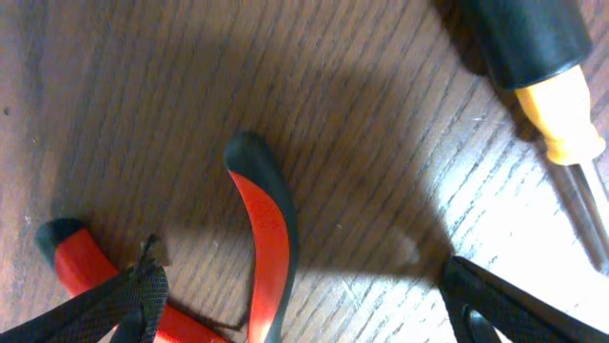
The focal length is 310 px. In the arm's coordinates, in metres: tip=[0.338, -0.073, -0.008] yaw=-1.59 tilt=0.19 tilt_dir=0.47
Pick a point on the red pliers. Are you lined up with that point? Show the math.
Red pliers: at (266, 237)
Spot straight below the gripper: (302, 272)
Gap right in the picture ≈ -0.009 m
Gap up in the picture ≈ 0.018 m
Picture right, in the arm's axes = (cos(yaw), sin(yaw)) = (cos(-1.59), sin(-1.59)) = (-0.019, -1.000)
Picture up, in the arm's axes = (-sin(yaw), cos(yaw)) = (1.000, -0.019)
Move = gap right × picture right + gap up × picture up = -0.009 × (-0.019, -1.000) + 0.018 × (1.000, -0.019) = (0.018, 0.009) m
Goal = tip + move = (0.338, -0.073) + (0.018, 0.009) = (0.356, -0.064) m
Distance to move = √(0.018² + 0.009²) = 0.02012 m
Lined up (within 0.02 m)? 0.02012 ≥ 0.02, so no
